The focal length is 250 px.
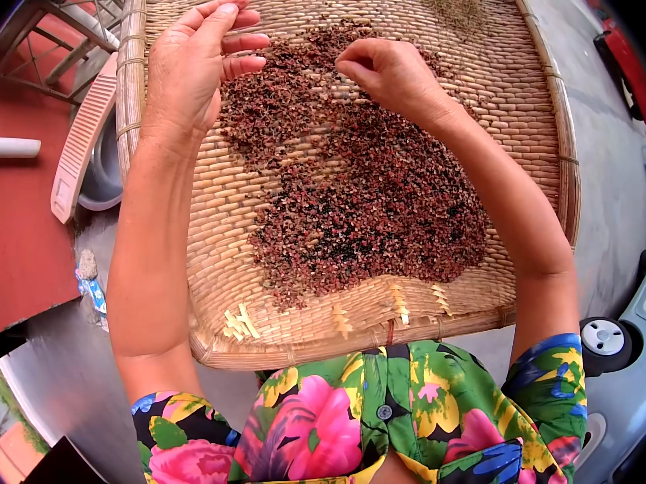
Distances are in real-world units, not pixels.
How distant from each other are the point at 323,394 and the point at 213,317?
0.545ft

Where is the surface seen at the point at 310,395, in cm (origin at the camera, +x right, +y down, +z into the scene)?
(-1.1, 14.6, 20.5)

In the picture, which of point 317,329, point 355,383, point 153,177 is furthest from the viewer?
point 317,329

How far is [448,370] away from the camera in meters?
0.204

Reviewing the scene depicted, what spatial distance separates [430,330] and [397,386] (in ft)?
0.302

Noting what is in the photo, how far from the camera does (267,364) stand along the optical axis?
9.97 inches

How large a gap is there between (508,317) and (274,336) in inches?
12.56

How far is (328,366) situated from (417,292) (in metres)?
0.162

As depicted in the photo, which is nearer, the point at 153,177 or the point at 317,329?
the point at 153,177

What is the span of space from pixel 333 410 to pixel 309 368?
2.73 inches

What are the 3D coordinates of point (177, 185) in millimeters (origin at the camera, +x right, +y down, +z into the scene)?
(-99, -40, 148)

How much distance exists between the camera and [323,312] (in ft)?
1.112

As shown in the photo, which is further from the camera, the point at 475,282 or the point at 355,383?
the point at 475,282

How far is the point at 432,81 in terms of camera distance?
173 mm

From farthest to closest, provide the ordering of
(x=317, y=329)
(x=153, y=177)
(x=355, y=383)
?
(x=317, y=329)
(x=355, y=383)
(x=153, y=177)

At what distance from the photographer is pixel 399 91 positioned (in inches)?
7.03

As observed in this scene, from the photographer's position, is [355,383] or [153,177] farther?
[355,383]

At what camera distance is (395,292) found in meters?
0.317

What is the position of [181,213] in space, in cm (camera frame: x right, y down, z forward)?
(-10.5, -2.2, 16.4)

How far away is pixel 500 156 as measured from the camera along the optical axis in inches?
6.72

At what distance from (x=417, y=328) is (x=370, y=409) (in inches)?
4.67

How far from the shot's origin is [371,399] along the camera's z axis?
7.72 inches

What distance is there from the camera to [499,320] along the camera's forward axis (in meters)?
0.251
